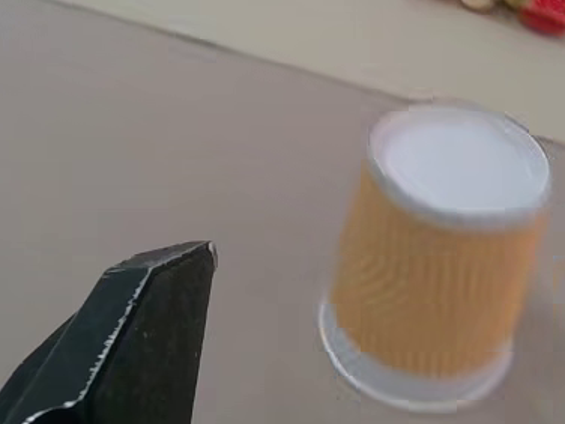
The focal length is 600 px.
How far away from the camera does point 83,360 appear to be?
0.063 metres

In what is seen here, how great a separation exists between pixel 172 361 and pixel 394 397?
0.459ft

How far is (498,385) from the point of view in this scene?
203 millimetres

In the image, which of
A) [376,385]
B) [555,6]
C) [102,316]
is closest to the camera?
[102,316]

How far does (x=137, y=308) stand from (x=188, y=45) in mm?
329

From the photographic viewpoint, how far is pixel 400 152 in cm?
16.7

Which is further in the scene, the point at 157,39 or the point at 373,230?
the point at 157,39

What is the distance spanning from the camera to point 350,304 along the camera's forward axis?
194 millimetres

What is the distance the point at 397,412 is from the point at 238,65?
9.26 inches

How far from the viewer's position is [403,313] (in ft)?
0.583

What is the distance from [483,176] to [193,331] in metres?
0.104

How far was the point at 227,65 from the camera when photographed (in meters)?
0.362

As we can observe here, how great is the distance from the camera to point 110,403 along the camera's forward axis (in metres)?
0.062

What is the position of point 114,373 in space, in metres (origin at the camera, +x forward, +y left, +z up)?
(0.064, 0.017, -0.017)

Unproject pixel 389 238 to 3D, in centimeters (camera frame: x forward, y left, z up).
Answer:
(16.7, -3.1, -0.7)

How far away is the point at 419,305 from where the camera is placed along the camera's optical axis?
0.174 m

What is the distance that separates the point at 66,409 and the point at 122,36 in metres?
0.358

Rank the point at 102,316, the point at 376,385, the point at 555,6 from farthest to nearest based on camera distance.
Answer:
the point at 555,6 > the point at 376,385 > the point at 102,316

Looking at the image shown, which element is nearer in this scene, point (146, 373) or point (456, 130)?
point (146, 373)

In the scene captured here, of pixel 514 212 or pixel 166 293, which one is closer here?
pixel 166 293

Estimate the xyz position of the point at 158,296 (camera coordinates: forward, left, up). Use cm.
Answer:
(7.6, 1.5, -1.1)

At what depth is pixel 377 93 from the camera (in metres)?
0.344

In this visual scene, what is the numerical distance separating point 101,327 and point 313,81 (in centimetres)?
30.1
